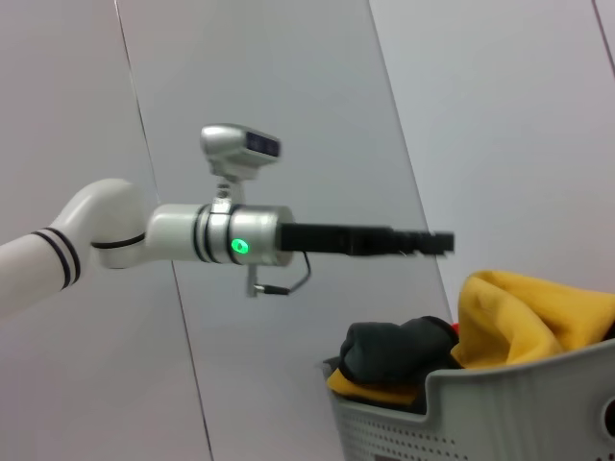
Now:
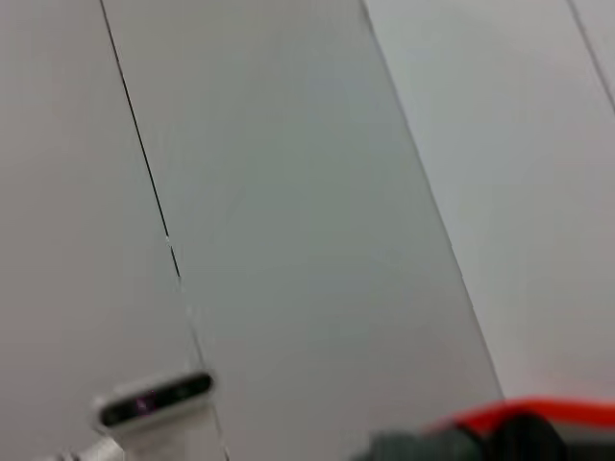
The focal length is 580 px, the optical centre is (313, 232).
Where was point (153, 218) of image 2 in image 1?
[124, 100]
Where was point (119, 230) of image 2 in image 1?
[89, 106]
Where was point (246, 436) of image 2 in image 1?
[204, 320]
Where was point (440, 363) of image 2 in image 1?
[391, 272]
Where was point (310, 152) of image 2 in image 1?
[285, 61]
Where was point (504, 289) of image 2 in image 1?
[456, 203]
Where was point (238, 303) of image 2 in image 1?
[205, 195]
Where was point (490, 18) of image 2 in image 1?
out of view
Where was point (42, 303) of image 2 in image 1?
[4, 167]
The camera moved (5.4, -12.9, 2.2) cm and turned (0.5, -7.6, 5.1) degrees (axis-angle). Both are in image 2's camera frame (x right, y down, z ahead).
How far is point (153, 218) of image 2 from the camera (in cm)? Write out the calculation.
Match in image 1: (124, 100)
Lens distortion: small
Without the rotation = (124, 100) rotated by (-0.5, 7.6, -5.1) degrees = (196, 123)
Disparity in y = 123 - 218 = -95 px
Pixels from centre = 123 - 232 = -109 px
Depth = (focal length * move down - pixels from centre * move ahead) / disparity = (580 * (-12.9) - (-109) * 2.2) / (-95) = (-7482 - (-239.8)) / (-95) = -7242.2 / (-95) = 76.2 cm
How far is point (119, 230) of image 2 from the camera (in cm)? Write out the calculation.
Match in image 1: (89, 106)
Lens distortion: small
Without the rotation = (89, 106) rotated by (-0.5, 7.6, -5.1) degrees = (164, 133)
Disparity in y = 133 - 230 = -97 px
Pixels from centre = 133 - 232 = -99 px
Depth = (focal length * move down - pixels from centre * move ahead) / disparity = (580 * (-12.9) - (-99) * 2.2) / (-97) = (-7482 - (-217.8)) / (-97) = -7264.2 / (-97) = 74.9 cm
